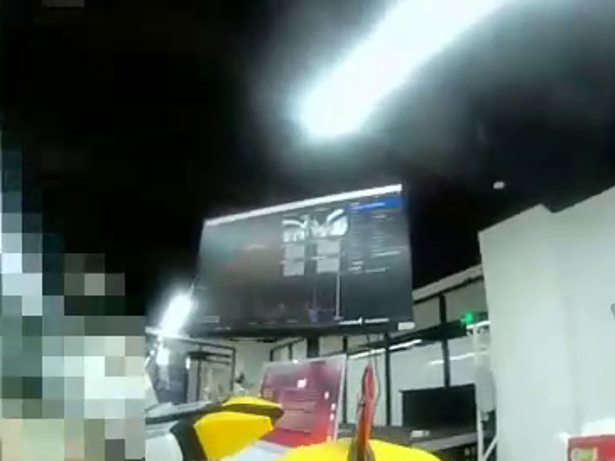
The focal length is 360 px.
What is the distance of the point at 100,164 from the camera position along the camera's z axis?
269.9 centimetres

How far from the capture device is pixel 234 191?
298.4 cm

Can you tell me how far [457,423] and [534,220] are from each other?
6.198ft

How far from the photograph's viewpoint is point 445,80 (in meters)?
1.916

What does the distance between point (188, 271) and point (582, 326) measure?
4.165 meters

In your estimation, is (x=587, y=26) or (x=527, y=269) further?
(x=527, y=269)

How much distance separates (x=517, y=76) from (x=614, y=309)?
6.090 feet

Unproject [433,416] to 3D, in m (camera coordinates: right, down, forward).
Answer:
(1.160, 1.756, 2.910)

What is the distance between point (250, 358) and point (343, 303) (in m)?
5.572

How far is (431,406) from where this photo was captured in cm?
301.6

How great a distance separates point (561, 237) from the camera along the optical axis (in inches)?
98.65

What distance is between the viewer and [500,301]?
8.693 feet

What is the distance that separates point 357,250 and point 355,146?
1.771 metres

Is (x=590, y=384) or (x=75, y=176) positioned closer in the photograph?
(x=590, y=384)

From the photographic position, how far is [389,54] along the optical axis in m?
1.503

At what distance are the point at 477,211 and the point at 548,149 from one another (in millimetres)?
901

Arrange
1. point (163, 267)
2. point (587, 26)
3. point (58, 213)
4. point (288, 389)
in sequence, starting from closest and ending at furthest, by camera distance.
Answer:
point (288, 389)
point (587, 26)
point (58, 213)
point (163, 267)

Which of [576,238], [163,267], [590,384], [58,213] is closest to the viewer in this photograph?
[590,384]

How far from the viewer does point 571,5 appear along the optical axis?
1260 mm

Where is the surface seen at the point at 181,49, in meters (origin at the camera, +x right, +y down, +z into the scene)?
(-0.778, -1.087, 1.858)

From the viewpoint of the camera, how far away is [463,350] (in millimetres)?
3531

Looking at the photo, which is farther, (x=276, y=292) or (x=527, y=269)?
(x=527, y=269)

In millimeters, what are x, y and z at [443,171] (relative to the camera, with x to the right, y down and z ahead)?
(1007, -465, 2541)
